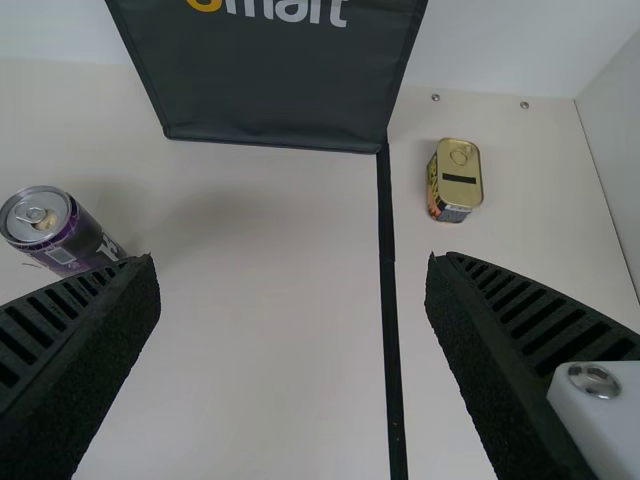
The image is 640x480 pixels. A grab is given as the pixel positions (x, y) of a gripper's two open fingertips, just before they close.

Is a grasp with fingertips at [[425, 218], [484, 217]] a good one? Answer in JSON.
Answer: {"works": false, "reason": "off_balance"}

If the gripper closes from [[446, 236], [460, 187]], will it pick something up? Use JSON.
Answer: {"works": false, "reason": "finger_hits_object"}

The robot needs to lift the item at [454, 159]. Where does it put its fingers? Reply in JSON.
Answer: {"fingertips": [[422, 205], [480, 213]]}

